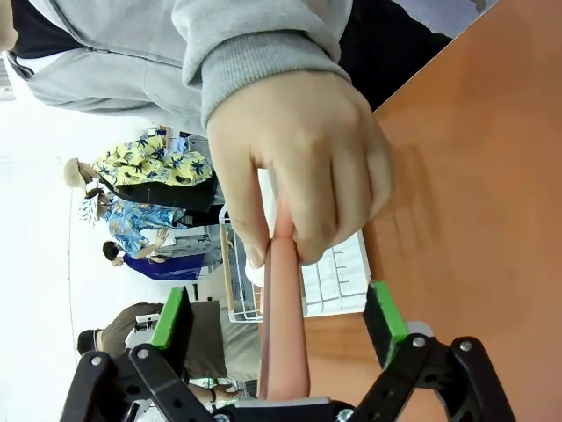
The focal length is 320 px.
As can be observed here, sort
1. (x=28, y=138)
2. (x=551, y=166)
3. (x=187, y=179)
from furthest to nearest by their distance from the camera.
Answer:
(x=28, y=138), (x=187, y=179), (x=551, y=166)

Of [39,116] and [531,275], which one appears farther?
[39,116]

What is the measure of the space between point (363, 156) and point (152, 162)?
1.624m

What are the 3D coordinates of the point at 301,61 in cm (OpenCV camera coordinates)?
(1.2, -9.5, 17.8)

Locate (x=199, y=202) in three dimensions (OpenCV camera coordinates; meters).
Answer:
(-0.440, -0.077, 1.666)

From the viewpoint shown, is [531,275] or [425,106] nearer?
[531,275]

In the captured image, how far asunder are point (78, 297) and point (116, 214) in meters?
3.417

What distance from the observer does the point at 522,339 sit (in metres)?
0.262

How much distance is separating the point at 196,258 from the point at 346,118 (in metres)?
4.516

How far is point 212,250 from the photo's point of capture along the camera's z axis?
4.289 meters

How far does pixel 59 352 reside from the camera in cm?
392.9

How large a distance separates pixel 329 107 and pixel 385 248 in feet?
1.172

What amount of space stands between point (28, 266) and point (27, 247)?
317 millimetres

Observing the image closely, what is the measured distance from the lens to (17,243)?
12.748ft

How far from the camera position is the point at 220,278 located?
2024 mm

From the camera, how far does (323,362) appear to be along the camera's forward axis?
0.645 metres

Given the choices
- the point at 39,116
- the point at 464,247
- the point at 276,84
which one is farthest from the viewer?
the point at 39,116

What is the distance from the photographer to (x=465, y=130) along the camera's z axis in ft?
1.112

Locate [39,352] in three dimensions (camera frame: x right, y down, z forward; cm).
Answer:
(-396.7, 220.8, 374.0)

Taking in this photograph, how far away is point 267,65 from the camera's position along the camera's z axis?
0.582 feet

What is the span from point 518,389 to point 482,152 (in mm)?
289

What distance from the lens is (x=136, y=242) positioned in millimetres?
2078

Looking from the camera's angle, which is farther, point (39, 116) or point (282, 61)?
point (39, 116)
